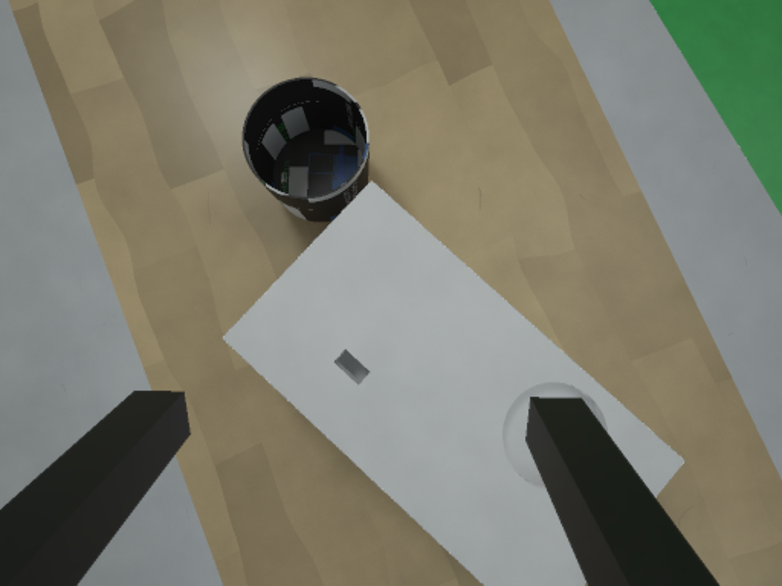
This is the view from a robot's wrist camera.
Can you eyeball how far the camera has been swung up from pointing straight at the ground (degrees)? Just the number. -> 6
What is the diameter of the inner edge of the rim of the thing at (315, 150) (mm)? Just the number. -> 63
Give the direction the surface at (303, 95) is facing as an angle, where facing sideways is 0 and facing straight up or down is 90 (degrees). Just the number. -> 2
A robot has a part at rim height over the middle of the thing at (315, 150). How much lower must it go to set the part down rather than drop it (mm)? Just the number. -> 52
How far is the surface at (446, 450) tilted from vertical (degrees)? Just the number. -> 90
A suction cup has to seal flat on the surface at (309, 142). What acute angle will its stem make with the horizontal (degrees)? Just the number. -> 90
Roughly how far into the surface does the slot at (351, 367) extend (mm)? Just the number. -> 16
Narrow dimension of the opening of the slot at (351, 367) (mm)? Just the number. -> 8
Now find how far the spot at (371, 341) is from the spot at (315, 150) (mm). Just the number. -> 139
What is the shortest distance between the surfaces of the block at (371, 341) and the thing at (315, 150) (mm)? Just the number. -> 10
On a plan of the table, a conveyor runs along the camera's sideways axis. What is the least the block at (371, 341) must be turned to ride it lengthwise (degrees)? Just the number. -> 42
